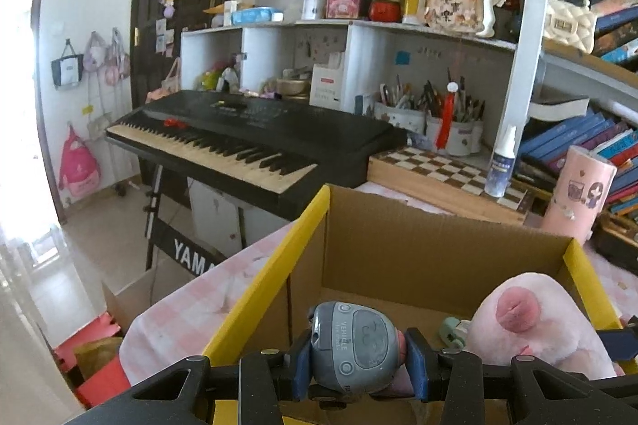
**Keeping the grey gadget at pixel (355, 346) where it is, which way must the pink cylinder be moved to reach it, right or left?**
left

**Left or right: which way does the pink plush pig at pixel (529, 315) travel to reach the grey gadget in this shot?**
left

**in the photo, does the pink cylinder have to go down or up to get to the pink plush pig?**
down

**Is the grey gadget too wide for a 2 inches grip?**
no

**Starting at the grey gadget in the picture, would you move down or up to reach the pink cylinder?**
up

